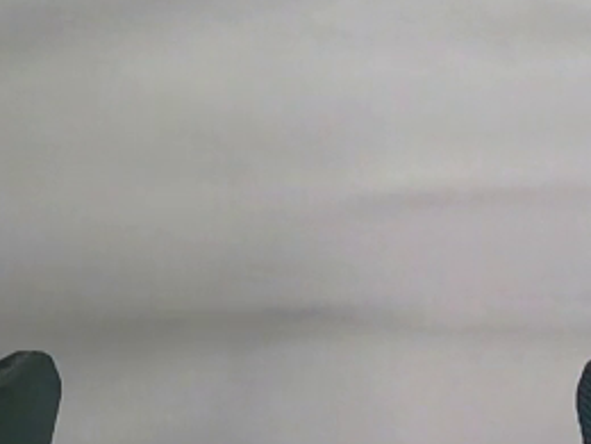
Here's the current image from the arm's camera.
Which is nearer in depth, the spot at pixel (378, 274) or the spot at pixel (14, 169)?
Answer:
spot at pixel (14, 169)
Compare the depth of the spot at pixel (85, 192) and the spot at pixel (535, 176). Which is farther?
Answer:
spot at pixel (535, 176)
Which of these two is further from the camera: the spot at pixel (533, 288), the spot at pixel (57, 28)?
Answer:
spot at pixel (533, 288)
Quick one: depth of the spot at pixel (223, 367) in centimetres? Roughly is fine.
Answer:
21
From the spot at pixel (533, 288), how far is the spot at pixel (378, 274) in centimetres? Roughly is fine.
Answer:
5
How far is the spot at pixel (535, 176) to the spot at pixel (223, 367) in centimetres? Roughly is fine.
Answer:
10
